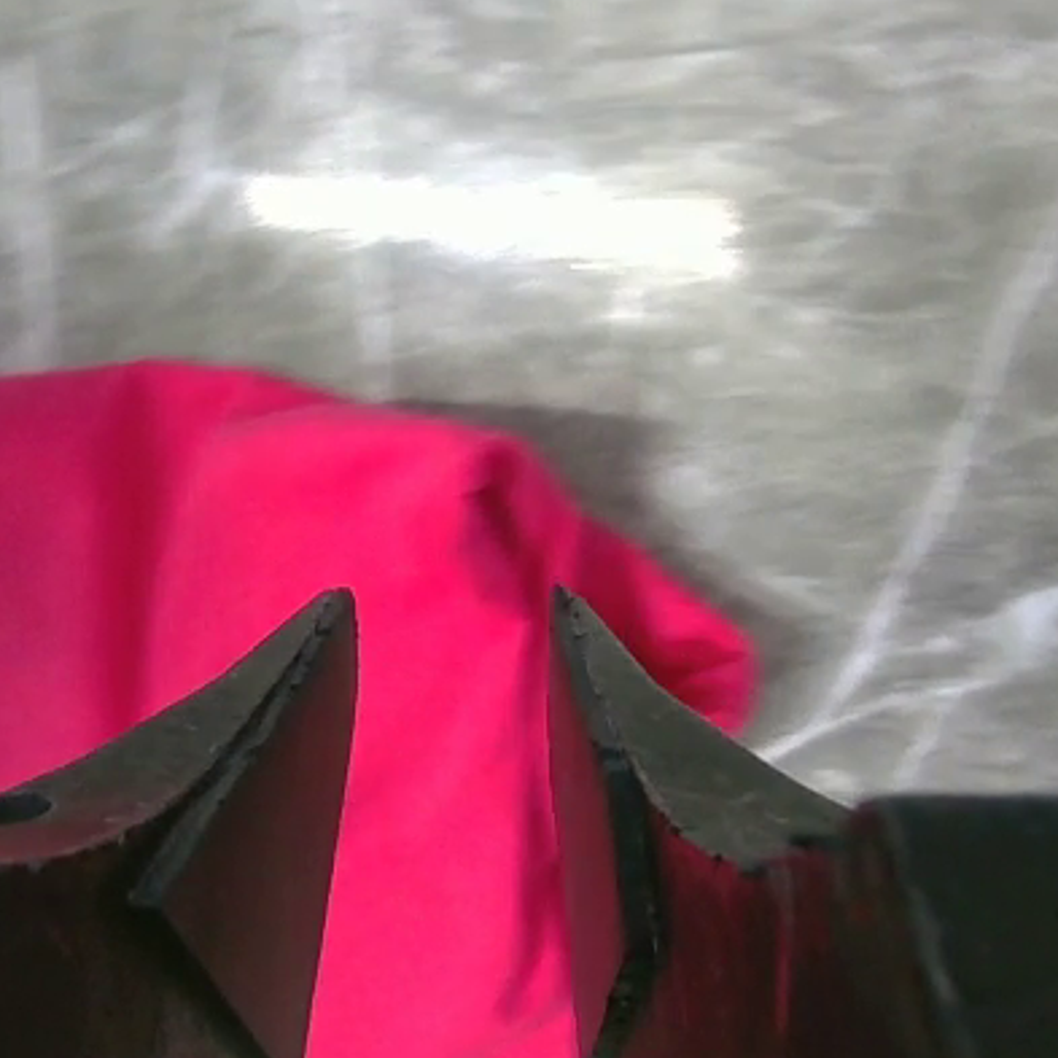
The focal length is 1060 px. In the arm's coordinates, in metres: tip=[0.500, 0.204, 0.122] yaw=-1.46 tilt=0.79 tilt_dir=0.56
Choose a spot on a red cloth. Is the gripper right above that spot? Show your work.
Red cloth: at (65, 545)
Going straight down, the gripper lands at: (648, 491)
Offset right in the image ≈ -0.151 m
Offset up in the image ≈ -0.021 m
Image right, in the arm's axes = (cos(yaw), sin(yaw)) = (cos(-1.46), sin(-1.46)) = (0.111, -0.994)
Image up, in the arm's axes = (-sin(yaw), cos(yaw)) = (0.994, 0.111)
Move = offset right × image right + offset up × image up = -0.151 × (0.111, -0.994) + (-0.021) × (0.994, 0.111) = (-0.038, 0.148) m
New position = tip + move = (0.500, 0.204) + (-0.038, 0.148) = (0.462, 0.352) m
Length of the move = √((-0.038)² + 0.148²) = 0.153 m
Lined up (within 0.02 m)? 0.153 ≥ 0.02, so no
